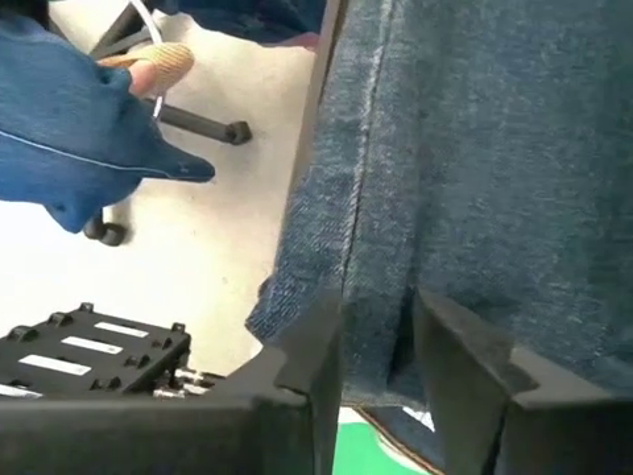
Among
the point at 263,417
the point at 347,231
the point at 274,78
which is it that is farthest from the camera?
the point at 274,78

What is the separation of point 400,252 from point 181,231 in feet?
3.494

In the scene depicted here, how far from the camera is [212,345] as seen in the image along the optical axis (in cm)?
111.4

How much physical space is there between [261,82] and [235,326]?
2.014 ft

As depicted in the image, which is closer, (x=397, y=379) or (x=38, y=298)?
(x=397, y=379)

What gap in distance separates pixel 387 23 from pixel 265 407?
3.91 inches

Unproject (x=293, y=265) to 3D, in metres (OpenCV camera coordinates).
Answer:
(-0.005, 0.007, 0.103)

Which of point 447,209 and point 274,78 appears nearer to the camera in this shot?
point 447,209

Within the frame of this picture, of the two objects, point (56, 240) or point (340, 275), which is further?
point (56, 240)

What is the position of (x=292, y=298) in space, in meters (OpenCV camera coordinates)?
(-0.006, 0.015, 0.103)

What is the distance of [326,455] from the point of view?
0.229 ft

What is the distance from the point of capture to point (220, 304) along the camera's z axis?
110.4 cm

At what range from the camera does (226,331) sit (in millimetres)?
1106

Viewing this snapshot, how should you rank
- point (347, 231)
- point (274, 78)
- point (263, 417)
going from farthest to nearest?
point (274, 78), point (347, 231), point (263, 417)

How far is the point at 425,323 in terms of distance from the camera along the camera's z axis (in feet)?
0.302

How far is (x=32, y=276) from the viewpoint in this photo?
1.162 m

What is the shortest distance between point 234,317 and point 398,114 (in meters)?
1.049

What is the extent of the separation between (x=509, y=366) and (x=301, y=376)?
0.032 m

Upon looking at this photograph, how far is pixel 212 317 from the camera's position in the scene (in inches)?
43.67

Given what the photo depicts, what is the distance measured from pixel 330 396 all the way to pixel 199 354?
112.8 cm

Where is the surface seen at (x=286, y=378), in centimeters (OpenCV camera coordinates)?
(-0.4, 2.0, 6.0)

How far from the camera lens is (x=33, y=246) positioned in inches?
45.29

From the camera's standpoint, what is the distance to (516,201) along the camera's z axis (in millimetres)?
106
